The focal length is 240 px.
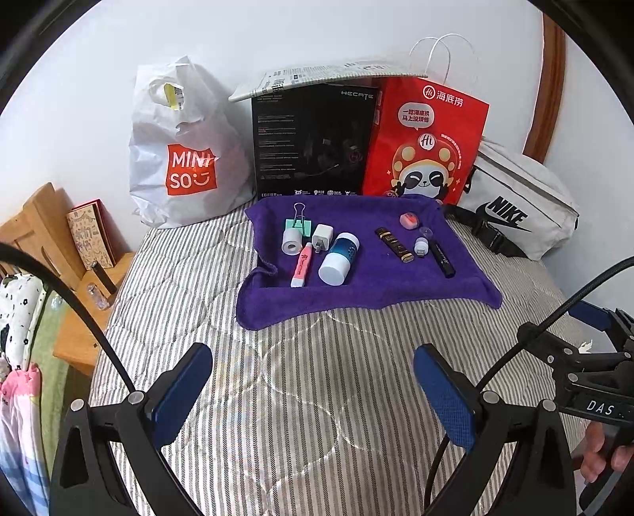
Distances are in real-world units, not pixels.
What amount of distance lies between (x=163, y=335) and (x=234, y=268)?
0.468ft

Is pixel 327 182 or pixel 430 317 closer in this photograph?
pixel 430 317

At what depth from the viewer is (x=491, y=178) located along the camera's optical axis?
0.387m

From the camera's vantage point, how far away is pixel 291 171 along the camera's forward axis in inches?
16.48

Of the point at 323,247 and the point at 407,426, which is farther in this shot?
the point at 323,247

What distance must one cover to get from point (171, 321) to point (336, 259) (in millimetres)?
234

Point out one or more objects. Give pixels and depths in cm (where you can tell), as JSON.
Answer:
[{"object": "black-gold tube", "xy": [394, 245], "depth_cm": 37.2}, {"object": "wooden bedside shelf", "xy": [78, 336]}, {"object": "black tube", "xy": [443, 260], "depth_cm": 35.5}, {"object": "white tape roll", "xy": [292, 242], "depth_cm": 34.3}, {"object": "small white plug", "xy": [421, 246], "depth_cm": 36.4}, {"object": "blue-and-white bottle", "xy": [340, 258], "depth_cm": 31.3}]

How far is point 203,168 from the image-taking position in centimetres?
31.3

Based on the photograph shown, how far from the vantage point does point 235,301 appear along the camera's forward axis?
30.9 centimetres

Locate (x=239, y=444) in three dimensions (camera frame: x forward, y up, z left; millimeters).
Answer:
(192, -168, 73)

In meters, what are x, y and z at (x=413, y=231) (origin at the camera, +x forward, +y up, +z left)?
(0.416, 0.081, -0.186)

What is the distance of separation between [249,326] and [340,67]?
1.367ft

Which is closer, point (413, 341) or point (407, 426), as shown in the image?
point (407, 426)

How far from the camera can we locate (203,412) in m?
0.209

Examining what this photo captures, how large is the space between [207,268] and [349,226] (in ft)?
0.799

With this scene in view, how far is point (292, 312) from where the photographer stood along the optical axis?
29.5 centimetres

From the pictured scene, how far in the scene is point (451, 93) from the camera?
29.0 cm

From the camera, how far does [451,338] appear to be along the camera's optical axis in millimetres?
280
